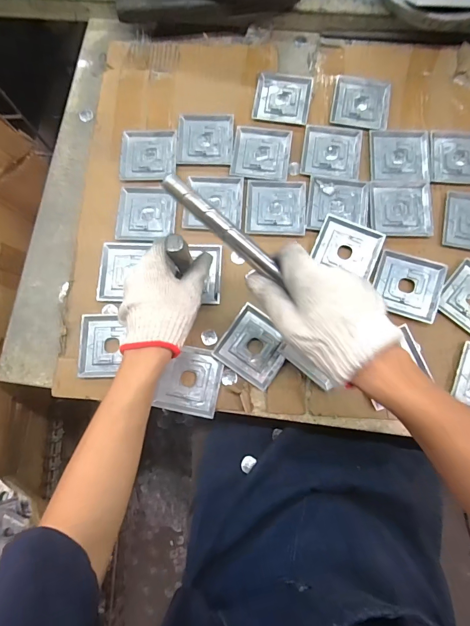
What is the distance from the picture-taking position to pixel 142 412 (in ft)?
1.25

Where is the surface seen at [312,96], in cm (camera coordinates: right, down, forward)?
(13.0, -36.4, 58.5)

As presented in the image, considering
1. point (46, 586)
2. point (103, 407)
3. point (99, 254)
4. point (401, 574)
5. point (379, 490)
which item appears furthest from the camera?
point (99, 254)

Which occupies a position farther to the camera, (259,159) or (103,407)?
(259,159)

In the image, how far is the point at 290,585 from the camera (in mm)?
378

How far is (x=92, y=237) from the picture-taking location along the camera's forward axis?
21.30 inches

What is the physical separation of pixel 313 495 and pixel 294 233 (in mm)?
369

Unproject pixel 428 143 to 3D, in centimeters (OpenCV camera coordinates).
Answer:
(30.9, -27.0, 55.6)

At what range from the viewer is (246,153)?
0.56m

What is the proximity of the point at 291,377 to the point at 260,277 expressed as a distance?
202 mm

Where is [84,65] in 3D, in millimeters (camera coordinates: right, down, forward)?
(-265, -438, 616)

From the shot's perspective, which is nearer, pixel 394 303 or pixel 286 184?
pixel 394 303

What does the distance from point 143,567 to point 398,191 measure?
3.954 feet

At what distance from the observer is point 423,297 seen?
0.49m

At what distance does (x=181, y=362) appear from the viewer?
49.0 centimetres

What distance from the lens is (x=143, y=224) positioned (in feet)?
1.77

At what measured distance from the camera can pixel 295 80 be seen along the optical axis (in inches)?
23.25

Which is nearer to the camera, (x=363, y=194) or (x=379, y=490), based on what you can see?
(x=379, y=490)

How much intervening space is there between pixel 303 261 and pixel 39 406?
635 mm

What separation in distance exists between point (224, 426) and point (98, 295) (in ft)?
0.89

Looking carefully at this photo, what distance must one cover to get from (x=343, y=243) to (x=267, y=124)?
243 mm

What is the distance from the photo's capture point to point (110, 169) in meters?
0.57

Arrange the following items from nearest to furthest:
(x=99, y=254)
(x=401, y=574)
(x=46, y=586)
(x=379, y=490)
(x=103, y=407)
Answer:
(x=46, y=586), (x=103, y=407), (x=401, y=574), (x=379, y=490), (x=99, y=254)
